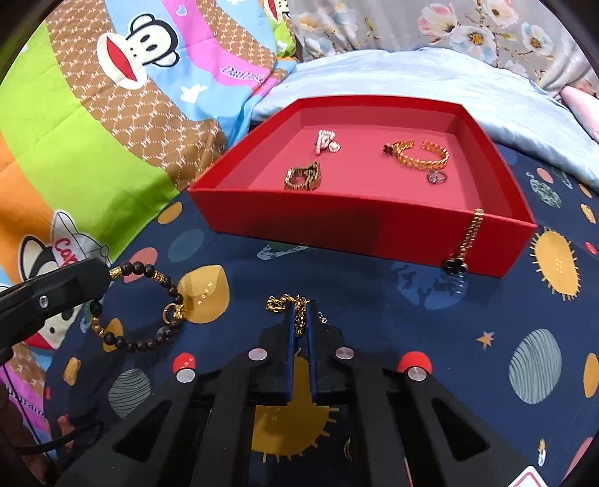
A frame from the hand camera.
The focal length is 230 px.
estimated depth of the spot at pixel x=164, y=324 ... 149mm
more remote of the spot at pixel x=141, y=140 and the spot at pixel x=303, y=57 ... the spot at pixel x=303, y=57
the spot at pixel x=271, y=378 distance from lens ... 70mm
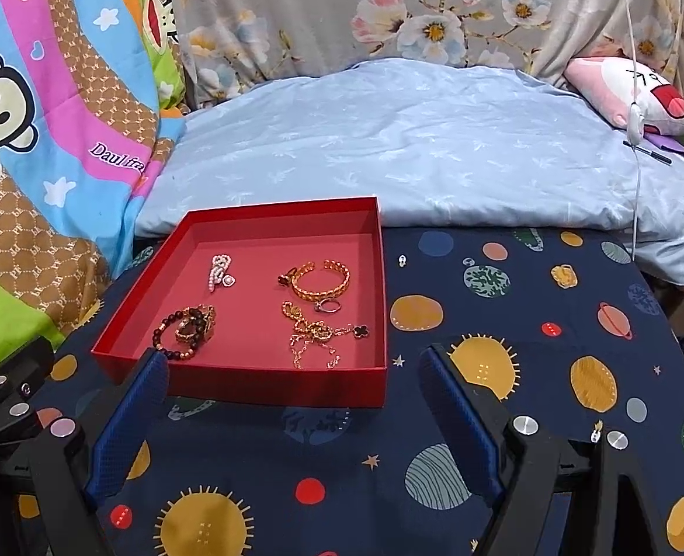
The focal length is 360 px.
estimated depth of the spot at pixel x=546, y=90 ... 882mm
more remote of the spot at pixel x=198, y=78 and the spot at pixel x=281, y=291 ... the spot at pixel x=198, y=78
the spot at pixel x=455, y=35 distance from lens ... 894mm
